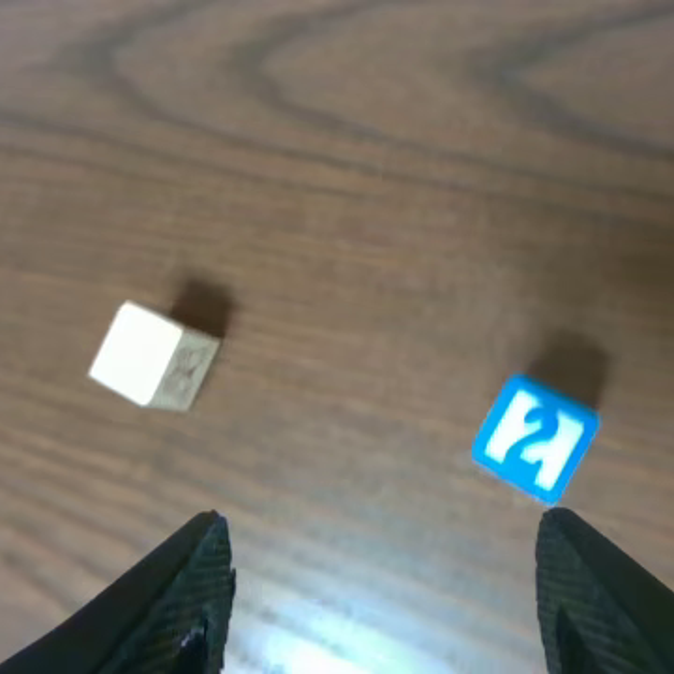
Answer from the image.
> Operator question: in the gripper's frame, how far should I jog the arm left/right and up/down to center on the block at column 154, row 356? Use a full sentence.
It's 0.081 m left and 0.028 m down in the gripper's frame.
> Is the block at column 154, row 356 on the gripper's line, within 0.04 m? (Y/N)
N
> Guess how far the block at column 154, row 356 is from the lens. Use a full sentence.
Measured from the camera, the block at column 154, row 356 is 0.220 m away.
